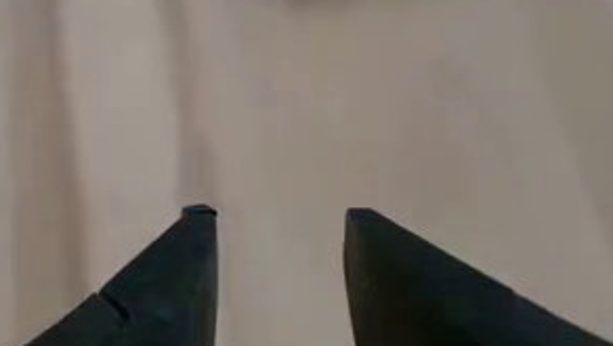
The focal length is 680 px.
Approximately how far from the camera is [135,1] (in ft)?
0.865

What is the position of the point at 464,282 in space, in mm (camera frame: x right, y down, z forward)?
(17, 12, 82)

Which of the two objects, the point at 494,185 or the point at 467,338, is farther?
the point at 494,185

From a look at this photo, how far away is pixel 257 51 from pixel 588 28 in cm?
14.5

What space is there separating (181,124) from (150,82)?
0.021 metres

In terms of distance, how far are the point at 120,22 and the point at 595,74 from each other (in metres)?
0.196

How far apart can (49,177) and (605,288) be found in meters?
0.204

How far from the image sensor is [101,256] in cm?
22.9

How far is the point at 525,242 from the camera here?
26.6cm

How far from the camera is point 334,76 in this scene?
0.271 m

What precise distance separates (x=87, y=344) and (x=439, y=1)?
0.851ft

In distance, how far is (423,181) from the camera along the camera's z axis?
26.5 centimetres

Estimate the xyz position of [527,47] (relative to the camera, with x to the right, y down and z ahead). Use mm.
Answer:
(91, -53, 295)

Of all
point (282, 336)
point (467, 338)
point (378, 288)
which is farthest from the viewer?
point (282, 336)

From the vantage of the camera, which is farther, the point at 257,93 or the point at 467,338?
the point at 257,93

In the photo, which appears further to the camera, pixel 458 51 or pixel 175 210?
pixel 458 51

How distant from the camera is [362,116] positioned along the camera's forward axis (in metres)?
0.268

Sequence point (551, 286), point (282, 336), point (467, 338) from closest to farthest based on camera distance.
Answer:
point (467, 338), point (282, 336), point (551, 286)

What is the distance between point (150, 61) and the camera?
25.6 cm

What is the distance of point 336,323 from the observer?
0.786 feet

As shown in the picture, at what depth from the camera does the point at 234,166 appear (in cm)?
25.0

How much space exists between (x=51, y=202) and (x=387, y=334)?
17.3 cm

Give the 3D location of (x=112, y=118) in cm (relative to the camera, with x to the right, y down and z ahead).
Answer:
(-7.2, -2.0, 24.6)
